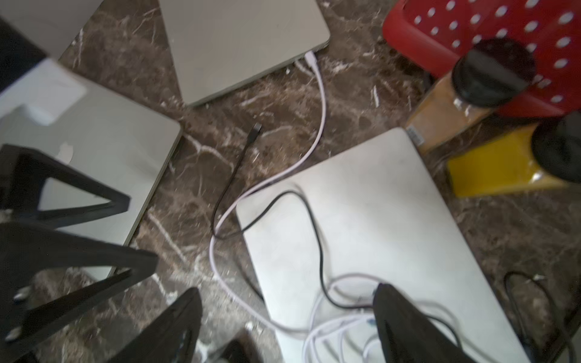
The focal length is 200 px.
> Which one is closer up, the surface at (152, 103) or the surface at (396, 292)?
the surface at (396, 292)
> Which one is closer up, the surface at (465, 271) or the white charger plug at (309, 58)?
the surface at (465, 271)
> distance camera the surface at (397, 249)
(Unit: m)
0.209 meters
